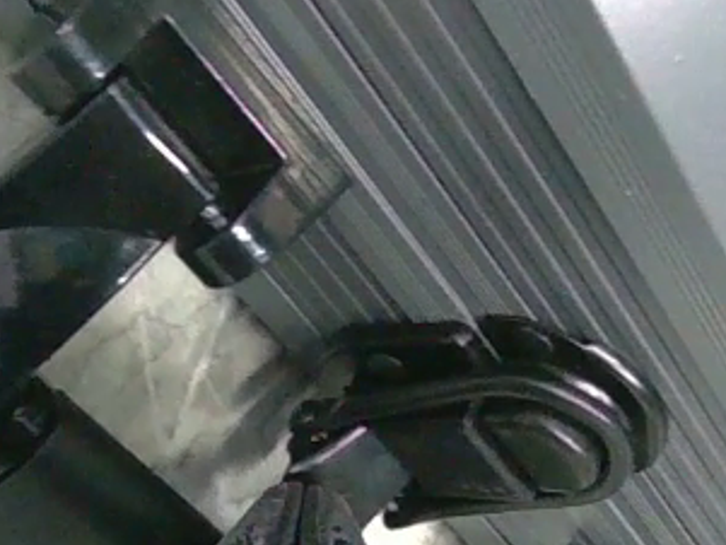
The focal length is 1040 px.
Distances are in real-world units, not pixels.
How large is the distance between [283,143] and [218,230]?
0.040 ft

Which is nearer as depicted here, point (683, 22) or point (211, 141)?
point (683, 22)

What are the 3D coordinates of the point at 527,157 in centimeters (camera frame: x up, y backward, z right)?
(1.2, -11.1, 1.7)

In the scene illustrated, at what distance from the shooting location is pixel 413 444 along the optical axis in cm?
14.4

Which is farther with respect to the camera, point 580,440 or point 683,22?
point 580,440

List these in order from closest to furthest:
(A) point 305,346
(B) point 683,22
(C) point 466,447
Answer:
(B) point 683,22 → (C) point 466,447 → (A) point 305,346

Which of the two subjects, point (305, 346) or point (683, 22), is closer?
point (683, 22)

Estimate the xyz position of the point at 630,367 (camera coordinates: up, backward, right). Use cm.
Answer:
(-1.2, -12.9, 3.3)

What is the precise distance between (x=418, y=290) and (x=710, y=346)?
0.037 metres

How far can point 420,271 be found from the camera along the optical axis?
0.437 ft

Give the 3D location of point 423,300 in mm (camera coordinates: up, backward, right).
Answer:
(-4, -138, 8)

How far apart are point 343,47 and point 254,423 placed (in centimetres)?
8.3

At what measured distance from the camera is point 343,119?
12.0cm

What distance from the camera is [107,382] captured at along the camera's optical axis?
15.7 centimetres

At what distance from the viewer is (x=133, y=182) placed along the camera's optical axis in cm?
11.5

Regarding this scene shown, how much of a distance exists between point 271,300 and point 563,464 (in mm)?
51

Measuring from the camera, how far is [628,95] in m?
0.098

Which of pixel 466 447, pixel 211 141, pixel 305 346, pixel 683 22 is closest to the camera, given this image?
pixel 683 22

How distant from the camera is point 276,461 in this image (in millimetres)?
178

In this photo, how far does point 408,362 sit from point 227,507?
4.7cm

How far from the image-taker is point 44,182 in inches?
4.43

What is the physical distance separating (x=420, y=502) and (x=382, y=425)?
1.7 cm

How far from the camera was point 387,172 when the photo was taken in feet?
0.401
